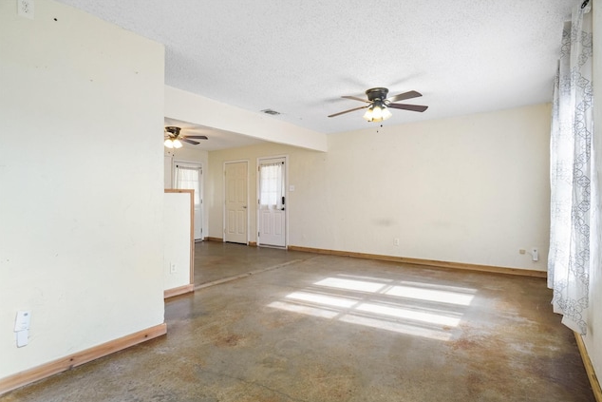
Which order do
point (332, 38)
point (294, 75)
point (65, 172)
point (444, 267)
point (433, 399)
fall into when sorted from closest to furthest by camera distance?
point (433, 399), point (65, 172), point (332, 38), point (294, 75), point (444, 267)

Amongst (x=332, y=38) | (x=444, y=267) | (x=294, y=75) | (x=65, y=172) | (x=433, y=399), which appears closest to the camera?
(x=433, y=399)

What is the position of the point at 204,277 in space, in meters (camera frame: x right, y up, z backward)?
(-1.48, -1.17, -4.87)

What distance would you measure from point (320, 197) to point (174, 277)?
3860mm

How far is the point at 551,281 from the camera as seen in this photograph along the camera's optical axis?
3544 millimetres

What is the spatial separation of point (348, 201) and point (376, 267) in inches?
64.7

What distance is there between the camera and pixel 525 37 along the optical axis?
2.76 meters

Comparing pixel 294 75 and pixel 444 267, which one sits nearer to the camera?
pixel 294 75

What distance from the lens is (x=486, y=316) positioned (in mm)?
3282

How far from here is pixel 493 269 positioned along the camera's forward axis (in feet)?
17.0

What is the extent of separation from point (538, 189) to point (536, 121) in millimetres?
1046

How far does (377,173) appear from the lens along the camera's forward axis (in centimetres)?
632

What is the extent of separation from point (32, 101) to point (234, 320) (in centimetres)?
241

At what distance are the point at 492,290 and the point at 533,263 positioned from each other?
50.9 inches

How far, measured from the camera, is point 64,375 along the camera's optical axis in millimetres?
2183

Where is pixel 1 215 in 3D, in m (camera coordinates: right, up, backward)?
(-1.89, -0.09, -2.00)

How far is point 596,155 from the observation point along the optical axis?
183 cm

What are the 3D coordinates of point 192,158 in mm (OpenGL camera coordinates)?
(-2998, 1177, -8726)

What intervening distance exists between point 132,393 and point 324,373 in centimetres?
124

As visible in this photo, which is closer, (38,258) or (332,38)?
(38,258)

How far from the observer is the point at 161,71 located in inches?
113

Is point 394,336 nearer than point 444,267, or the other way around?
point 394,336

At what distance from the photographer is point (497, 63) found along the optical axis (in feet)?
10.8
